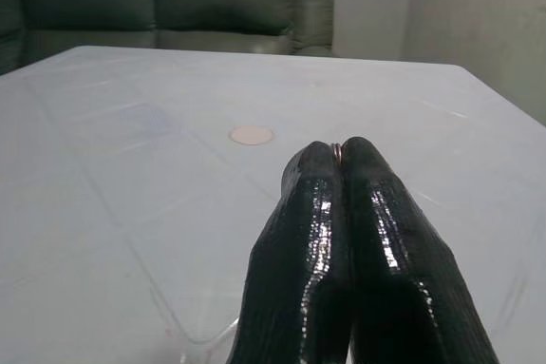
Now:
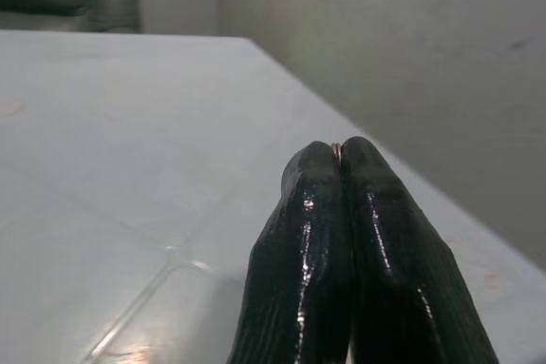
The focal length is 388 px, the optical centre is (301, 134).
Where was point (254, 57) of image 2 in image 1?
[470, 93]
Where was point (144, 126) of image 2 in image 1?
hidden
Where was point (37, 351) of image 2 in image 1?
out of view
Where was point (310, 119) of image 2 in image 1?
out of view
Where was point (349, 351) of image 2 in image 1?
on the gripper
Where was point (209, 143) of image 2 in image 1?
[457, 216]
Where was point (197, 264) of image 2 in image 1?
out of view
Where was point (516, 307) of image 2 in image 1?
out of view
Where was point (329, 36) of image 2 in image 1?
out of view
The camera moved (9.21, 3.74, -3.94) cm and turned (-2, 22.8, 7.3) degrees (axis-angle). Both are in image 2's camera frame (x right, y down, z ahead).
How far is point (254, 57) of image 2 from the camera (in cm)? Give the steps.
In image 1: (470, 93)
Lens distortion: small
Corrected for the turn = (470, 93) rotated by (2, -22.8, -7.3) degrees = (300, 73)
Parallax in x = 300 - 254 = 46 px
Pixels from centre = 300 - 301 = -1 px
Depth = (focal length × move right - pixels from centre × move ahead) / parallax = (388 × 9.21 - (-1) × (-3.94)) / 46 = (3573.48 - 3.94) / 46 = 3569.54 / 46 = 77.6 cm
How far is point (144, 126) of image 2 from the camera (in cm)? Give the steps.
In image 1: hidden, so can't triangulate
Depth ≈ 39.8 cm
